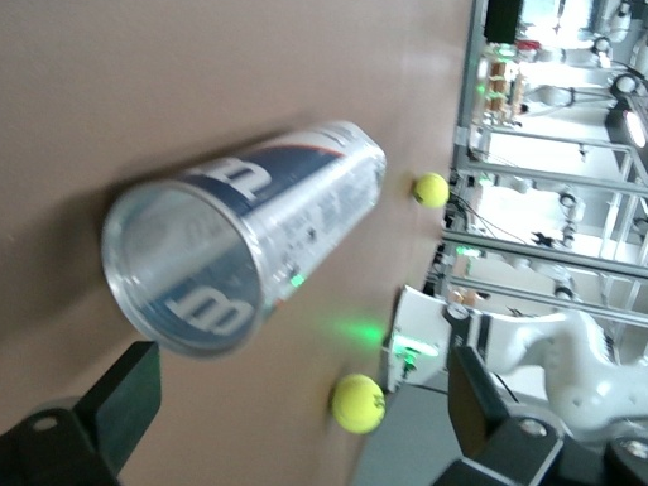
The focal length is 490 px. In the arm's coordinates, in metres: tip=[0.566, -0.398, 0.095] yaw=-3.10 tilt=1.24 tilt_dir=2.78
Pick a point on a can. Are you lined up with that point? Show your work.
Can: pixel (245, 232)
Spot straight below the gripper: (75, 307)
Offset right in the picture: about 0.034 m
Offset up in the picture: about 0.027 m
Picture right, in the arm's axes = (cos(yaw), sin(yaw)) = (cos(-3.10), sin(-3.10)) = (-0.999, -0.042)
Picture up, in the arm's axes = (-sin(yaw), cos(yaw)) = (0.042, -0.999)
Move = offset right * picture right + offset up * picture up = 0.034 * (-0.999, -0.042) + 0.027 * (0.042, -0.999) = (-0.033, -0.028) m
Goal = tip + move = (0.566, -0.398) + (-0.033, -0.028) = (0.533, -0.426) m
Length of the move = sqrt((-0.033)^2 + (-0.028)^2) = 0.043 m
Lined up (within 0.02 m)? 0.043 >= 0.02, so no
